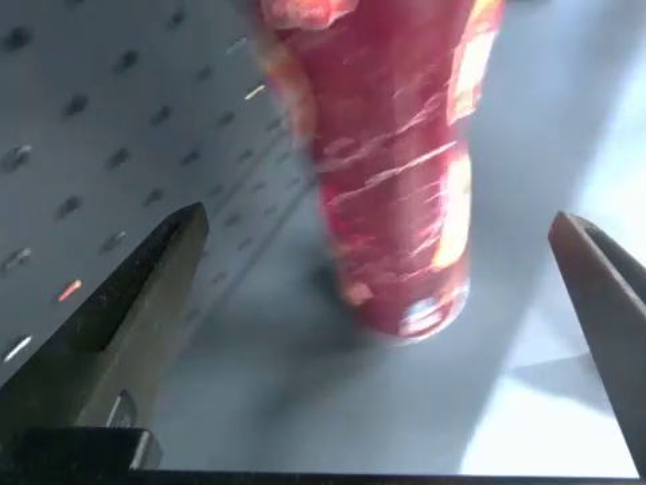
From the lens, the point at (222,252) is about 0.237 m away.
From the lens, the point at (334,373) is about 0.221 m away.
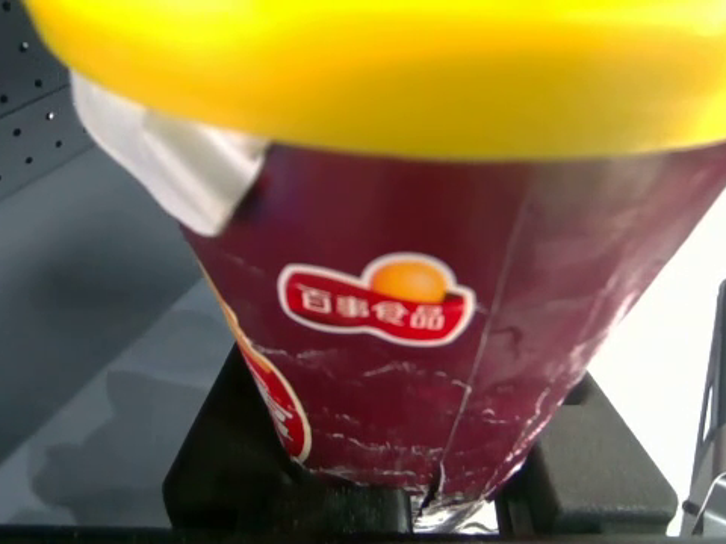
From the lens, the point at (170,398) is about 0.263 m away.
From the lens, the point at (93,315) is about 0.287 m away.
